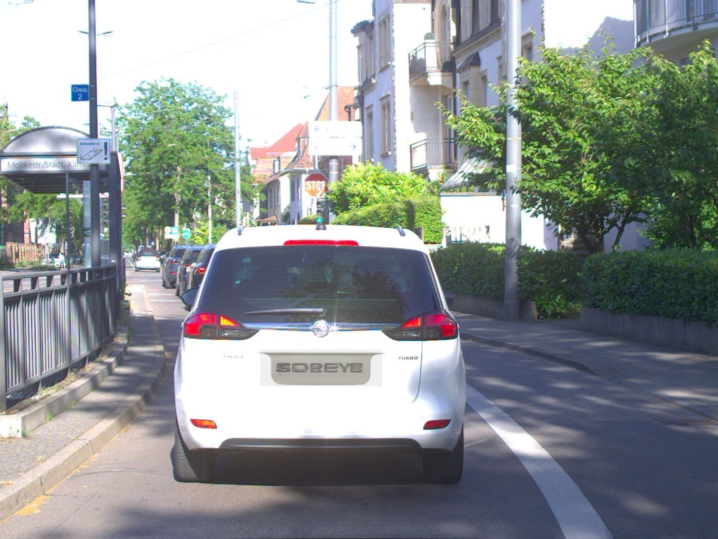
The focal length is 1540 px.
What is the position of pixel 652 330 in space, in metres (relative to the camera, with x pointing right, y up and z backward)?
(4.19, -0.86, -21.98)

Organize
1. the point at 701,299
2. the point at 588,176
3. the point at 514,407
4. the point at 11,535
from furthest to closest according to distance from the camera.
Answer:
the point at 588,176 > the point at 701,299 > the point at 514,407 > the point at 11,535

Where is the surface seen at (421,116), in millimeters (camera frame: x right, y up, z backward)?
(2455, 5969, -60367)

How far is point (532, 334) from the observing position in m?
24.6

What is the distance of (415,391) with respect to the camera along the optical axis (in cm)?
889

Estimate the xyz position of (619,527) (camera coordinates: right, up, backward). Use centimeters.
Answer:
(143, -141, -845)

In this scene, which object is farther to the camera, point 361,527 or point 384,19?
point 384,19

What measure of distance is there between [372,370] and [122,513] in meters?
1.66

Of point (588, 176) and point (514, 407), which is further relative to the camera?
point (588, 176)

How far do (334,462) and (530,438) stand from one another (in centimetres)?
297

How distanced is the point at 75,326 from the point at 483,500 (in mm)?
5333

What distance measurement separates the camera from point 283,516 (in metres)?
8.76

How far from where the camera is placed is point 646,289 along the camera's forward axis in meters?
21.9

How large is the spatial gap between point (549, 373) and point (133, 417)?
738 centimetres

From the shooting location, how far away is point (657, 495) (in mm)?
9488

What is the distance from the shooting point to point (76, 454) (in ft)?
34.1

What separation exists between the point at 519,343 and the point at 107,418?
1152cm

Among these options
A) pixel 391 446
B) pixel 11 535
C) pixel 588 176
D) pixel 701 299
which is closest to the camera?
pixel 11 535

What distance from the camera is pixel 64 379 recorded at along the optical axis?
13.9 m

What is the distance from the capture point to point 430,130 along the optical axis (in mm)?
60434

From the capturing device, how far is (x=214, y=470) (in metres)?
9.31

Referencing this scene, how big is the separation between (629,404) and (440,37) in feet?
142

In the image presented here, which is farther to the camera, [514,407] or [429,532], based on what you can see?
[514,407]
